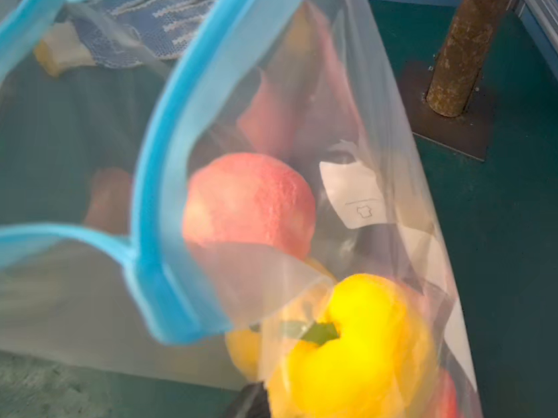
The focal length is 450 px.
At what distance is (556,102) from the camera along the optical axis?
24.65 inches

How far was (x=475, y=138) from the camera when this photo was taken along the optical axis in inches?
22.47

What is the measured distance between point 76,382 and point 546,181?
1.753 feet

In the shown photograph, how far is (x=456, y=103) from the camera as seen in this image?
560mm

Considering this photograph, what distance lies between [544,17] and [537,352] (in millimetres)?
515

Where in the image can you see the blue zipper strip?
[220, 13]

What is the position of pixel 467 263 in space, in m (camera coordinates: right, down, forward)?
(0.207, 0.057, 0.468)

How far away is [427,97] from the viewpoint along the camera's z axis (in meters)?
0.592

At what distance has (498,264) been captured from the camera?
46.8cm

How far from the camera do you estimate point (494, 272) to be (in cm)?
46.3

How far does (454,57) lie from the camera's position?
1.659ft

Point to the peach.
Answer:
[249,207]

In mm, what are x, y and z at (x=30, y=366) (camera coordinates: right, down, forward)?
(-177, 108, 426)

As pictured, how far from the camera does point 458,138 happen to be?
0.569 metres
